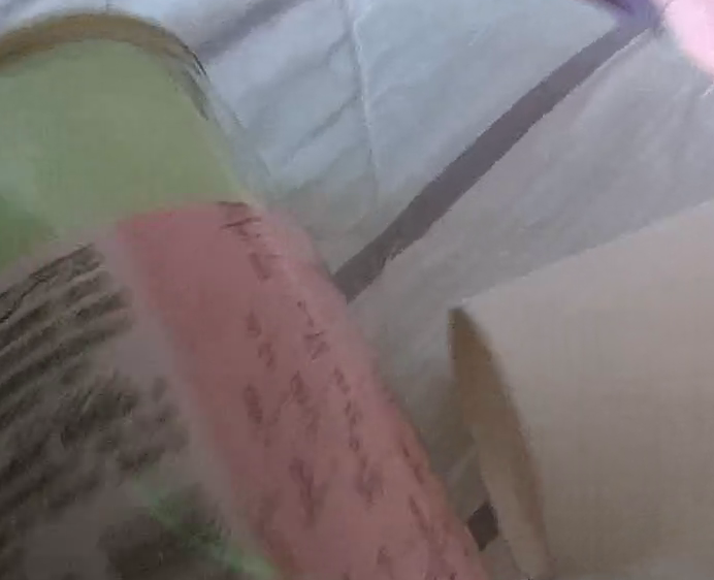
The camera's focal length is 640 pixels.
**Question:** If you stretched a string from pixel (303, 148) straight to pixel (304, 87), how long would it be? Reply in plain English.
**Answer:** Pixel (303, 148) and pixel (304, 87) are 1.8 centimetres apart.

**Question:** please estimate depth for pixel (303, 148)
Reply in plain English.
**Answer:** The scene depth at pixel (303, 148) is 14.7 centimetres.

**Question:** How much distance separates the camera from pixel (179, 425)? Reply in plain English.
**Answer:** Seen from the camera, pixel (179, 425) lies at a depth of 6.3 centimetres.

